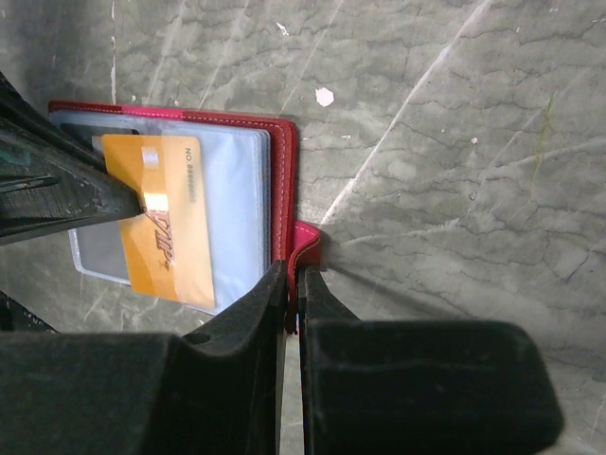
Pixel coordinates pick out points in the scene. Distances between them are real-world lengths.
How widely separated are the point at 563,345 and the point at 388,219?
0.239 ft

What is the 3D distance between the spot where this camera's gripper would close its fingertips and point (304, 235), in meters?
0.02

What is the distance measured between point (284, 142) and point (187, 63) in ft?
0.20

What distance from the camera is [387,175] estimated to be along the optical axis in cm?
13.7

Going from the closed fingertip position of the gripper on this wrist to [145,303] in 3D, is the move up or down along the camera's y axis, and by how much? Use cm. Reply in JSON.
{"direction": "down", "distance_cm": 3.2}

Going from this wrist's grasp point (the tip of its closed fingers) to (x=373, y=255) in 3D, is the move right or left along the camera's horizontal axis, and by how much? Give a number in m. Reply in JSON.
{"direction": "right", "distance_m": 0.028}

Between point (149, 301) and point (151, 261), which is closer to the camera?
point (151, 261)

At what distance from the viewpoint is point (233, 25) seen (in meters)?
0.15

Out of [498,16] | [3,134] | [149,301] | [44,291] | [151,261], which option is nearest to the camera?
[498,16]

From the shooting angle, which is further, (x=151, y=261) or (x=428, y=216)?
(x=151, y=261)

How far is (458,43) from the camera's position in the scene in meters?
0.11

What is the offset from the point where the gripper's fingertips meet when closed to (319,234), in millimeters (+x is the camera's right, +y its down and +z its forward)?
(7, -13, 7)

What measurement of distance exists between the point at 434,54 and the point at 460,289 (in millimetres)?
82

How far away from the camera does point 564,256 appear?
118mm

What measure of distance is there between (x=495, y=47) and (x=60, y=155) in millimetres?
178

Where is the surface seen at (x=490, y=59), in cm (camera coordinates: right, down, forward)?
(5.5, -5.0, 11.2)

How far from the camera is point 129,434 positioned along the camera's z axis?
0.03m

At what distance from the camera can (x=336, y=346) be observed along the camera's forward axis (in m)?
0.03

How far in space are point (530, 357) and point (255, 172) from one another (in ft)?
0.42

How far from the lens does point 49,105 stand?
0.693 feet

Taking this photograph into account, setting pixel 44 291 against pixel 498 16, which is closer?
pixel 498 16

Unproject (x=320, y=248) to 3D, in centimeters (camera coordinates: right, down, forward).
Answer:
(0.4, 1.0, 15.9)

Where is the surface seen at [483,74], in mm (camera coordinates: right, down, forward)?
(53, -46, 114)

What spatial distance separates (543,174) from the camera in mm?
114

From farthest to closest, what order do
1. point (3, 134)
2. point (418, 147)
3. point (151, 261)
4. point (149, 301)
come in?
point (149, 301) → point (151, 261) → point (3, 134) → point (418, 147)

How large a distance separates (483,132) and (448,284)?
5.6cm

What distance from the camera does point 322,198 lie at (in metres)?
0.15
